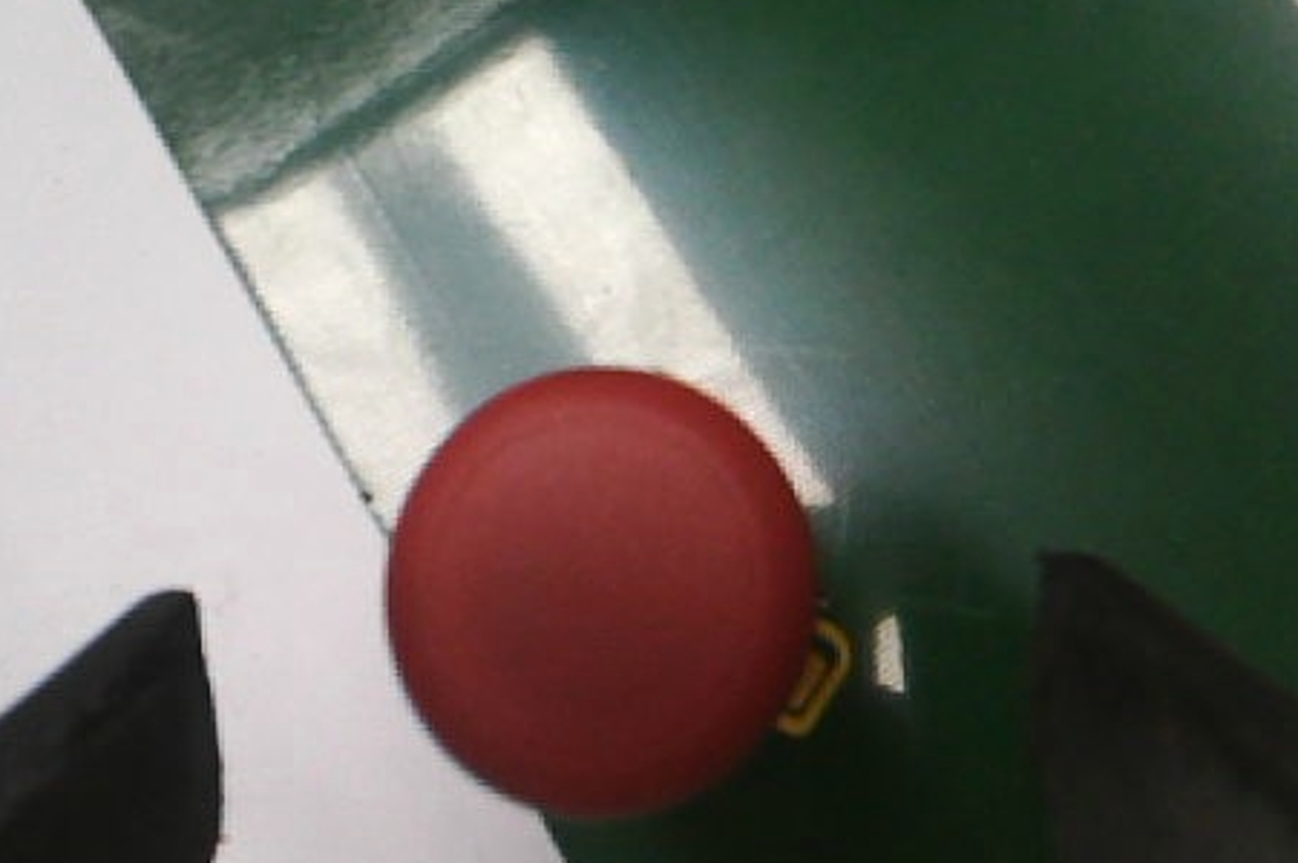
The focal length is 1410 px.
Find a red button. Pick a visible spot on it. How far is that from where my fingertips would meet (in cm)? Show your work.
Where the fingertips would meet: at (643, 686), depth ≈ 11.7 cm
Red button: at (600, 576), depth ≈ 9.1 cm
Forward = object depth − fingertip depth = 9.1 − 11.7 = -2.6 cm
Right of the fingertips ≈ -0.3 cm
Down from the fingertips ≈ -1.4 cm
Straight-line distance = √(forward² + right² + down²) = √((-2.6)² + (-0.3)² + (-1.4)²) = 3.0 cm
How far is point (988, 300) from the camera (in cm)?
19.7
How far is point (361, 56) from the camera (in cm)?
21.5
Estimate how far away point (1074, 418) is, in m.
0.193
